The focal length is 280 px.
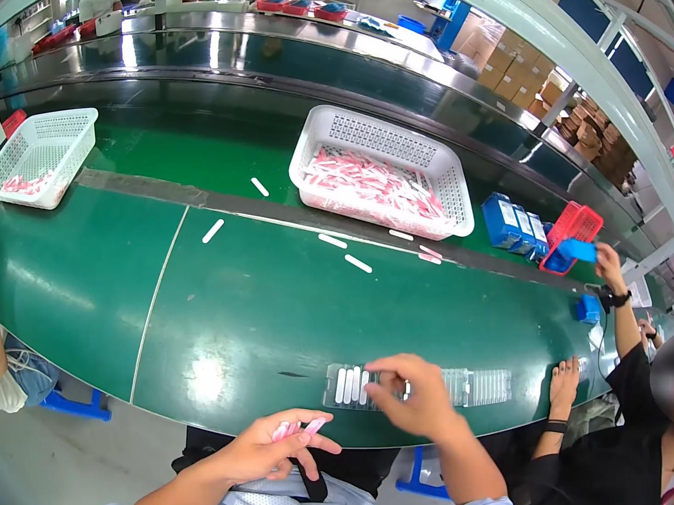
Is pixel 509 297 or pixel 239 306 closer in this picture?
pixel 239 306

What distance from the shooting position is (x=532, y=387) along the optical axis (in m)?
0.449

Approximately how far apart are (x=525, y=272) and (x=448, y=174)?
32.2 centimetres

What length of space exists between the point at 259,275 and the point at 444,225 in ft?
1.162

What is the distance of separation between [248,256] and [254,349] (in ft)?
0.484

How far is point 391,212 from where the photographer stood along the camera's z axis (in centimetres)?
50.5

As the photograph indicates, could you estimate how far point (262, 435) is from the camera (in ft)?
0.858

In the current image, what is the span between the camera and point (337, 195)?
0.490 metres

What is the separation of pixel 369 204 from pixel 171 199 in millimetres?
363

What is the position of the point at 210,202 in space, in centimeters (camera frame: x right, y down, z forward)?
(-22.5, -8.9, 46.0)

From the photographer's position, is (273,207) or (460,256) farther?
(460,256)

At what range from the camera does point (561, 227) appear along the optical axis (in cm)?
58.0

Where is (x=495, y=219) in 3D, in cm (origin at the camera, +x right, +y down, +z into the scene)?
(39.1, -7.9, 61.2)

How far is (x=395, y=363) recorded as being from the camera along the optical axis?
0.304 m

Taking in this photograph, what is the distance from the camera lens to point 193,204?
44.7cm

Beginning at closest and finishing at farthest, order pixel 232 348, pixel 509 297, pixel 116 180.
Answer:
pixel 232 348
pixel 116 180
pixel 509 297

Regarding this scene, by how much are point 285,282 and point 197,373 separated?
195 millimetres

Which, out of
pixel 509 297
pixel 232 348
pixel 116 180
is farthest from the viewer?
pixel 509 297

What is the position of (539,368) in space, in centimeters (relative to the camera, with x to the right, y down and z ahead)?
(46.5, 26.9, 48.1)

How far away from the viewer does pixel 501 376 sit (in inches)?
17.39

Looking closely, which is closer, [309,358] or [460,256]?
[309,358]

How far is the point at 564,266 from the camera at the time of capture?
62.4 centimetres

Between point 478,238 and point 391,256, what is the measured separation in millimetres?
268
